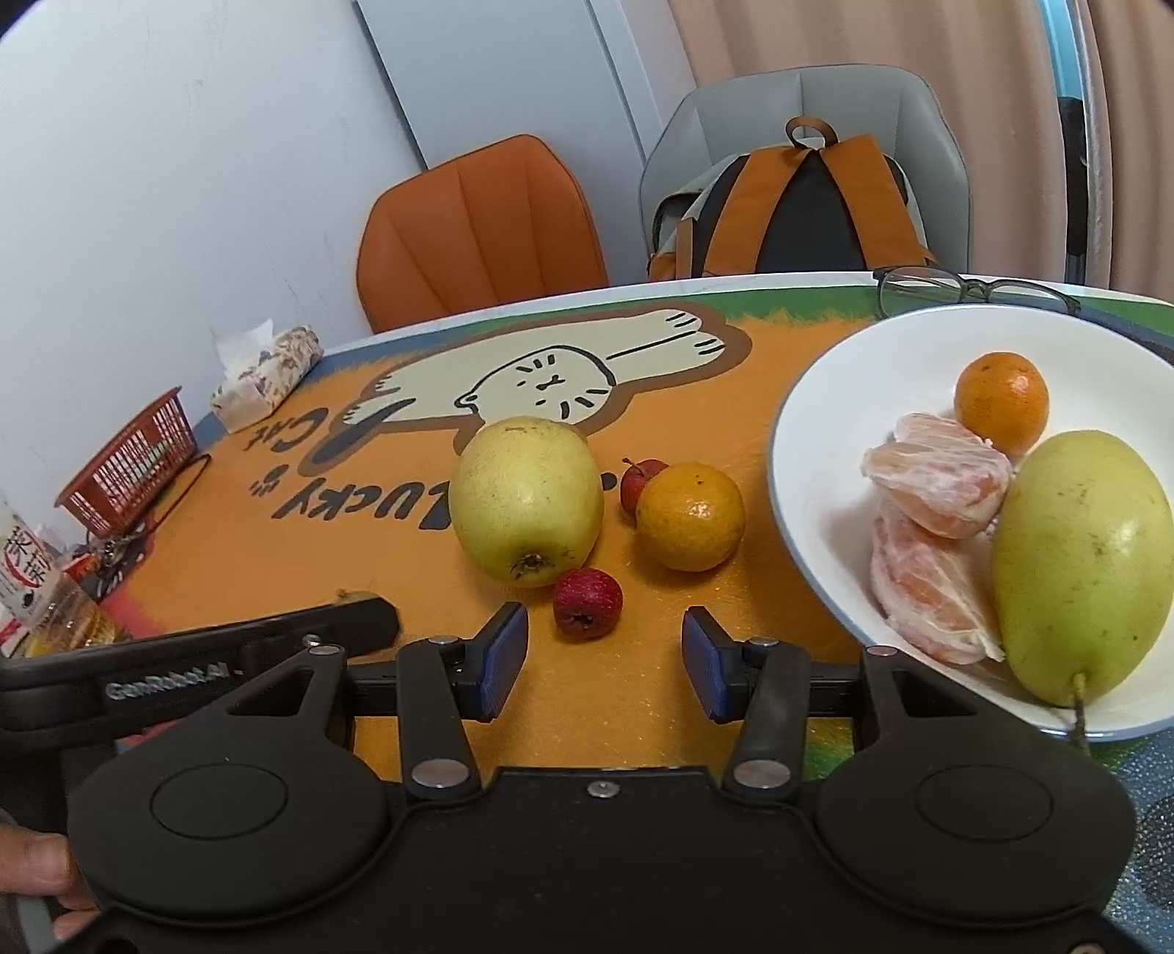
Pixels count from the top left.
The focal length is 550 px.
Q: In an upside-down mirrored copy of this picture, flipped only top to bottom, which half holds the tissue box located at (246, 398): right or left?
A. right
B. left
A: B
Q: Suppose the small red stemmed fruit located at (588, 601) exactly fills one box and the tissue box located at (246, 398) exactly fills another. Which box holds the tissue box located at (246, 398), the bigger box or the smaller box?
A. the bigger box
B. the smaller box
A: A
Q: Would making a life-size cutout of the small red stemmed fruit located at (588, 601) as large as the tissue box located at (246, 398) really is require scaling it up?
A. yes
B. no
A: A
